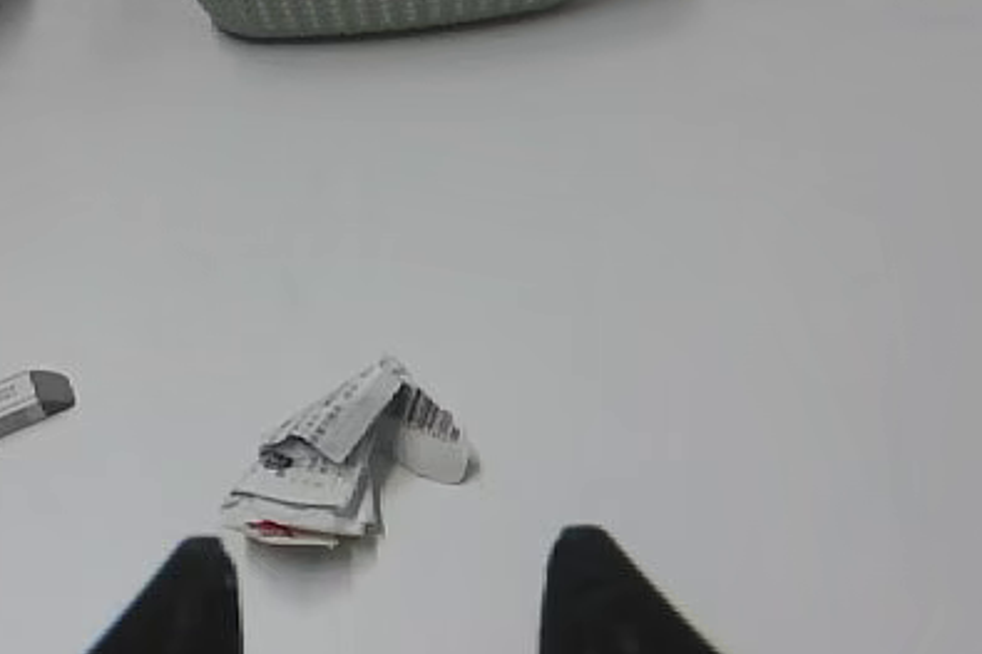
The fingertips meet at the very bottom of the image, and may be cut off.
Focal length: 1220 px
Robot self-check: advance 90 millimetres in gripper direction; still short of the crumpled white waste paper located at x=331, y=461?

yes

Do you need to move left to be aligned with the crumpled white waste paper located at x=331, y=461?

yes

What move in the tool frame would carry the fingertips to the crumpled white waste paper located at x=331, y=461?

left: 14 millimetres / down: 97 millimetres / forward: 213 millimetres

